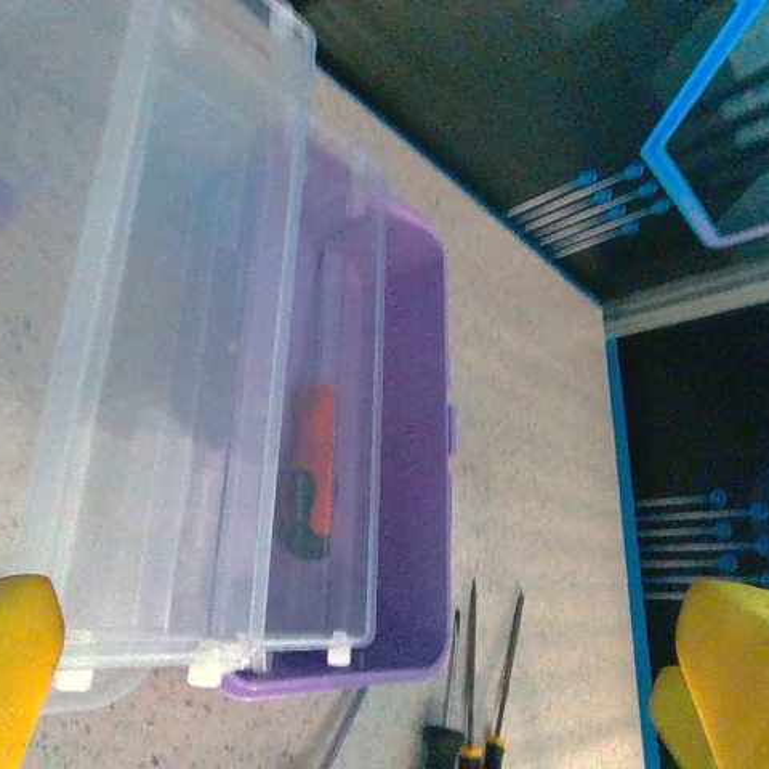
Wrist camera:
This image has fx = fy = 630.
Input: Does dragging the lid near 76,175 rightward take it away from the middle of the image?
Output: no
Input: In the camera image, which side of the orange-black screwdriver near 495,745, right or left, is the one nearer the gripper?
Output: left
Input: If a scanner moves across this frame right to left, which of the lid near 76,175 or the orange-black screwdriver near 495,745 gets scanned earlier?
Output: the orange-black screwdriver
